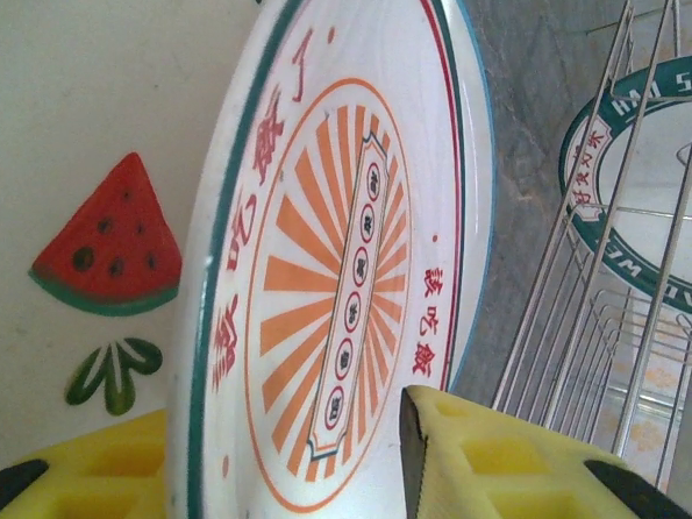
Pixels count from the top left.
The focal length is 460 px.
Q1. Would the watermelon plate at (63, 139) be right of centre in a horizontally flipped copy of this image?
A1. yes

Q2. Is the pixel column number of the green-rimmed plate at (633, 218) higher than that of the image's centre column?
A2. yes

